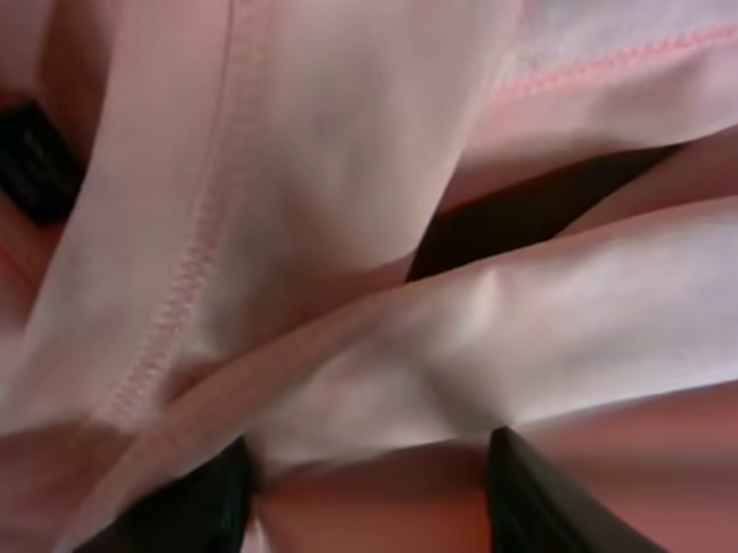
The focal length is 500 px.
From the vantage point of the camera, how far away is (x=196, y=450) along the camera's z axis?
0.258ft

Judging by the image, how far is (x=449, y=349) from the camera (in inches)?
3.35

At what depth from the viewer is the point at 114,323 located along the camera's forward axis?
0.248 ft

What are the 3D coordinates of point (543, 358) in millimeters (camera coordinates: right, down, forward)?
(31, 15, 89)

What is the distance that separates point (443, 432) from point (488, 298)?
0.026 meters

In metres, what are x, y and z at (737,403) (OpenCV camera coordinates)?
(0.076, 0.026, 0.102)

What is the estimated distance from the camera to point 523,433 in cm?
9.5

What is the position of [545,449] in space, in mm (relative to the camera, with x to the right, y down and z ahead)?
(34, 33, 96)

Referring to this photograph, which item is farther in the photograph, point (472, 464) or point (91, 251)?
point (472, 464)

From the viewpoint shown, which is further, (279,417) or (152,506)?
(279,417)

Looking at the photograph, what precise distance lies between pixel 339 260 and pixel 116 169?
3.5cm

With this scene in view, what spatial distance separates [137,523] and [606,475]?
0.085 metres

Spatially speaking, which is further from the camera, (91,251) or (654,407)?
(654,407)

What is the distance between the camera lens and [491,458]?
91mm

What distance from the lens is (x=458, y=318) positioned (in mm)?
83

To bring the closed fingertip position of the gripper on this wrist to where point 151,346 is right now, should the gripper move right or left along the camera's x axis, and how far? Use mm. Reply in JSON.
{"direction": "left", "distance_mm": 33}

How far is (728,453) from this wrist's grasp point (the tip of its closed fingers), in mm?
75

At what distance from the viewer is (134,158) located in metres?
0.070

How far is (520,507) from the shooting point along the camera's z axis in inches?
2.94

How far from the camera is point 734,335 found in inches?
3.65

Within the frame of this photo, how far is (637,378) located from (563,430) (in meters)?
0.017

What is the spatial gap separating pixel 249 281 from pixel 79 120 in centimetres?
3.9

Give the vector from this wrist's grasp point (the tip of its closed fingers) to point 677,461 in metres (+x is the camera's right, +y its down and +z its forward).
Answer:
(0.064, 0.004, 0.005)
